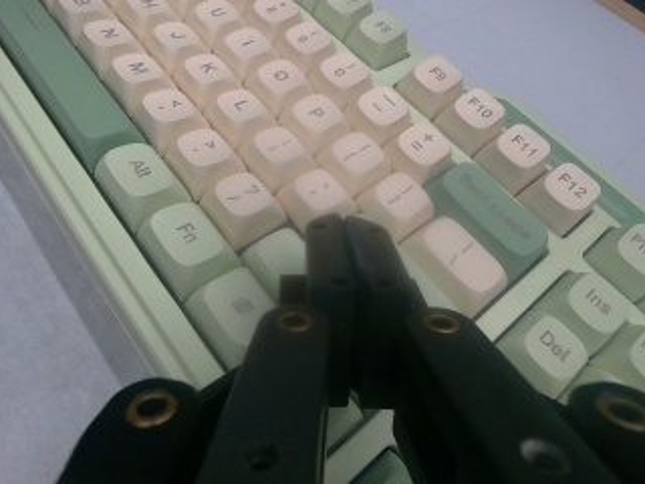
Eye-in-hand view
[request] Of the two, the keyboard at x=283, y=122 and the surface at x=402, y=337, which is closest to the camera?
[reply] Looks like the surface at x=402, y=337.
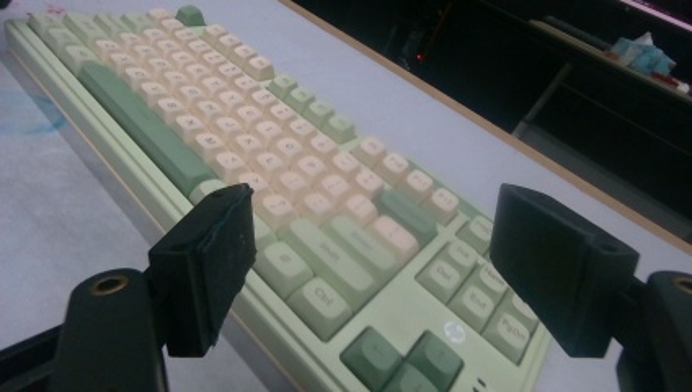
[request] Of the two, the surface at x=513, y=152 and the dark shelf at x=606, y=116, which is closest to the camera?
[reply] Looks like the surface at x=513, y=152.
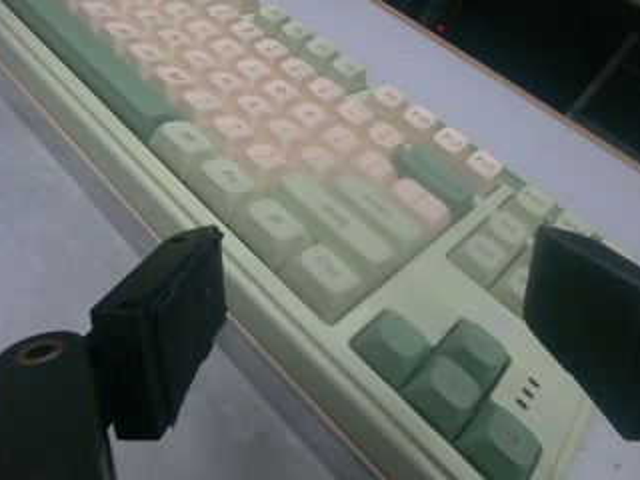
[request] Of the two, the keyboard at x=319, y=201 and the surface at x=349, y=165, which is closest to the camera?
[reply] Looks like the keyboard at x=319, y=201.
